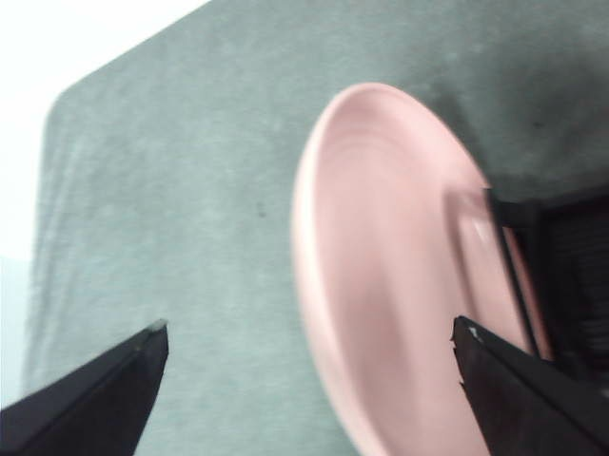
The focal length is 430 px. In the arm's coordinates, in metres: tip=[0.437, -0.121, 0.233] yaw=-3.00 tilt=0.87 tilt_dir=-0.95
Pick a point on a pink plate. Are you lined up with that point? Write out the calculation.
Pink plate: pixel (398, 256)
Going straight down, the gripper lands at: (337, 338)
Offset right in the image ≈ -0.006 m, after correcting for the viewing angle (in raw pixels, the point is right of the landing spot)
Offset up in the image ≈ 0.053 m
Image right, in the arm's axes = (cos(yaw), sin(yaw)) = (cos(-3.00), sin(-3.00)) = (-0.990, -0.141)
Image up, in the arm's axes = (-sin(yaw), cos(yaw)) = (0.141, -0.990)
Move = offset right × image right + offset up × image up = -0.006 × (-0.990, -0.141) + 0.053 × (0.141, -0.990) = (0.013, -0.052) m
Target = tip + move = (0.437, -0.121) + (0.013, -0.052) = (0.450, -0.173) m
Distance to move = √(0.013² + (-0.052)²) = 0.054 m
Lined up (within 0.02 m)? 0.054 ≥ 0.02, so no
